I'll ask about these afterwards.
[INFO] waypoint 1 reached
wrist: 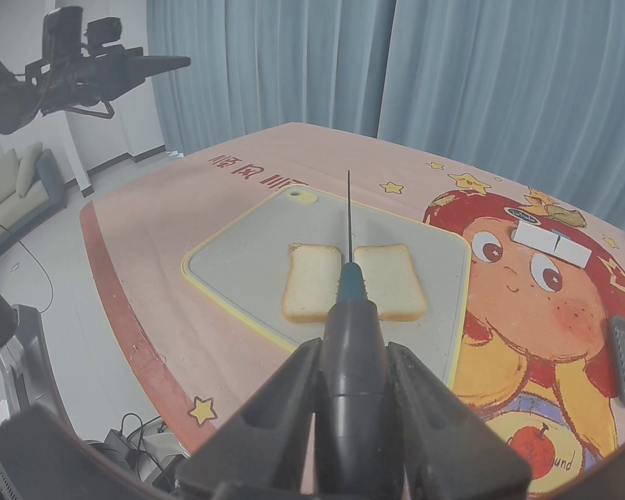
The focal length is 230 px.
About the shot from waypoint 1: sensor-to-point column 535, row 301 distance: 0.162m.
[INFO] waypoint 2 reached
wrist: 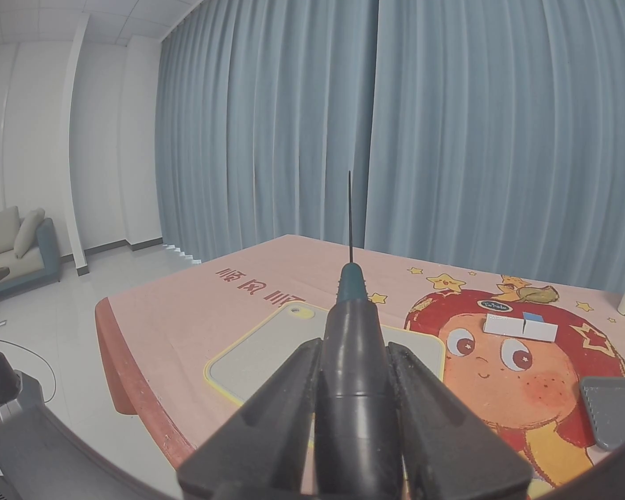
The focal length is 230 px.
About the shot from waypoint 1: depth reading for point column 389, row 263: 0.199m.
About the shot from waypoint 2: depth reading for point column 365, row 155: 1.053m.
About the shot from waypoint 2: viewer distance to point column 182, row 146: 2.147m.
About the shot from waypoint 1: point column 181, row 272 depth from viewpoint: 0.220m.
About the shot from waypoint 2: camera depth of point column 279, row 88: 1.246m.
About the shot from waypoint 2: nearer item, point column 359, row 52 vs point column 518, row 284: Point column 518, row 284.
